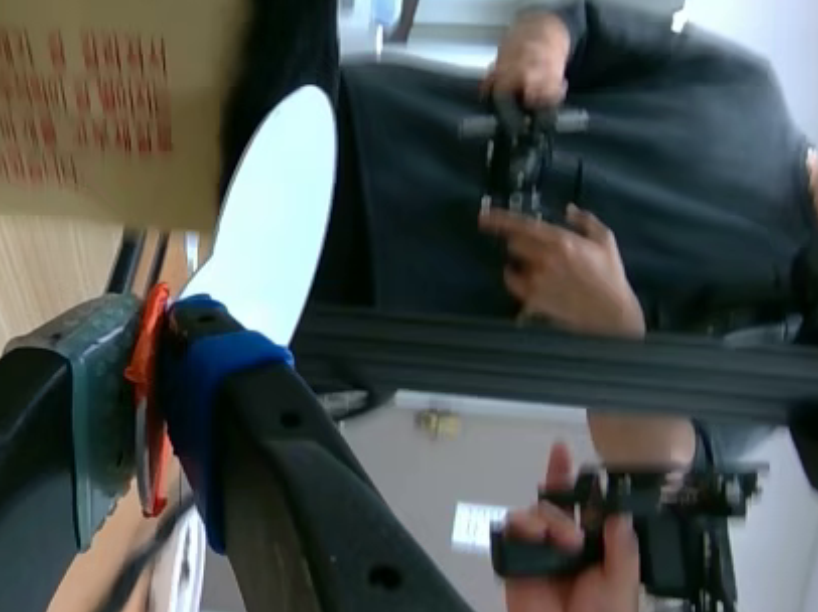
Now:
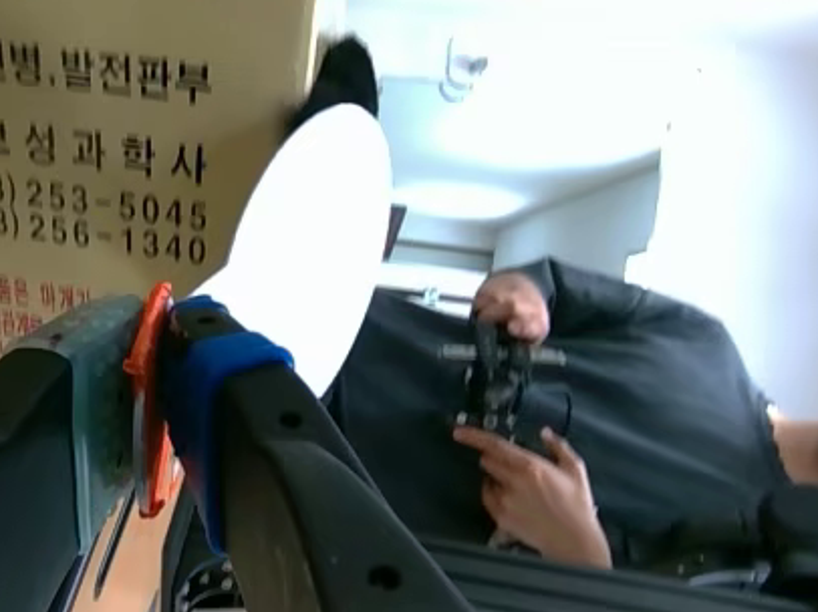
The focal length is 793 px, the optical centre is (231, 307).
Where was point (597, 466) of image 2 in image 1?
[627, 230]
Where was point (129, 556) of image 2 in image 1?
hidden
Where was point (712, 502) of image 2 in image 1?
[744, 261]
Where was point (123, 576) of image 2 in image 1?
hidden
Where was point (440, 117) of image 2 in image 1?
out of view
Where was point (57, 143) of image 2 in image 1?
out of view
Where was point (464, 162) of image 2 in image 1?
out of view
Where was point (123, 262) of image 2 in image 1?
out of view
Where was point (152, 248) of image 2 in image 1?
out of view
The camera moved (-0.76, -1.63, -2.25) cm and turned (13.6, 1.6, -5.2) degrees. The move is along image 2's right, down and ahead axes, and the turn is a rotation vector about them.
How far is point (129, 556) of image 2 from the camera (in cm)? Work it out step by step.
Same point in image 1: hidden, so can't triangulate
Estimated depth ~ 57.4 cm
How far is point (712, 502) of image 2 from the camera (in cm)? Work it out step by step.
Same point in image 1: (744, 261)
Lens distortion: too large to triangulate
Estimated depth ~ 92.9 cm
